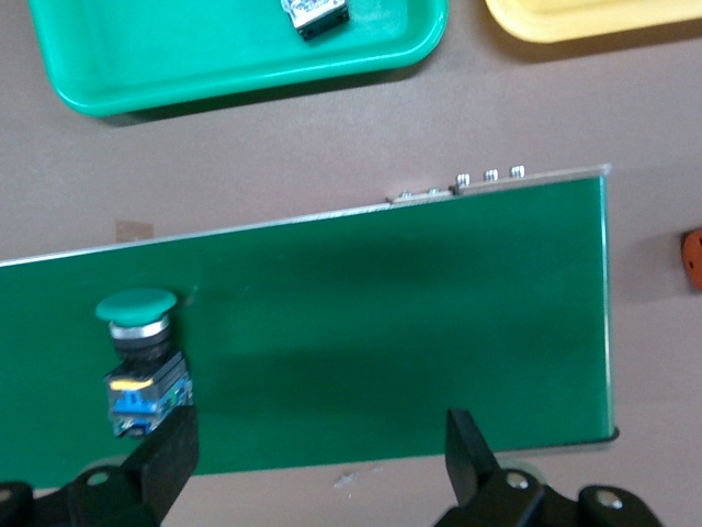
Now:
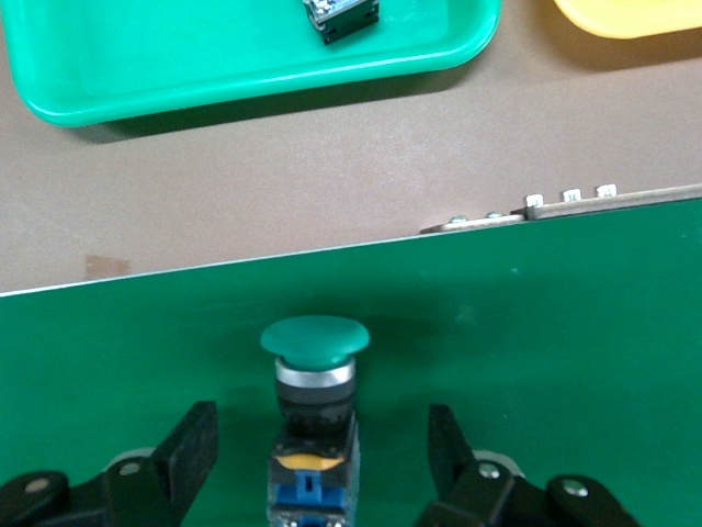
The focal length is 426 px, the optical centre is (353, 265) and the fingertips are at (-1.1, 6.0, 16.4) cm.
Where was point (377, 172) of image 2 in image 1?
[351, 150]
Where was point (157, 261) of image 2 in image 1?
[174, 225]
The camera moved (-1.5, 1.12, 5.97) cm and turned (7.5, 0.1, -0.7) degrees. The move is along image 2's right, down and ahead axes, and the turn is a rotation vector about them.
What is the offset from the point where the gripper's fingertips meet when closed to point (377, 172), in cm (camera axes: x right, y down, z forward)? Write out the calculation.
Same point in image 1: (351, 150)
Lens distortion: small
Corrected for the turn = (351, 150) rotated by (-7.5, -0.1, 0.7) degrees = (351, 208)
Shift in y = 208 - 172 = 36 px
Pixels from centre = 208 - 265 = -57 px
Depth = (focal length · move down - pixels from centre · move ahead) / shift = (426 · 1.12 - (-57) · 5.97) / 36 = (477.12 - (-340.29)) / 36 = 817.41 / 36 = 22.7 cm
Right of the camera = (x - centre x) · depth / focal length = (377 - 353) · 22.7 / 426 = 1.3 cm
Down from the camera = (y - centre y) · depth / focal length = (172 - 265) · 22.7 / 426 = -5.0 cm
Offset = (right, down, depth) - fingertips = (1.3, -5.0, 22.7) - (-1.1, 6.0, 16.4) = (2.4, -11.0, 6.3) cm
Between the fingers? no
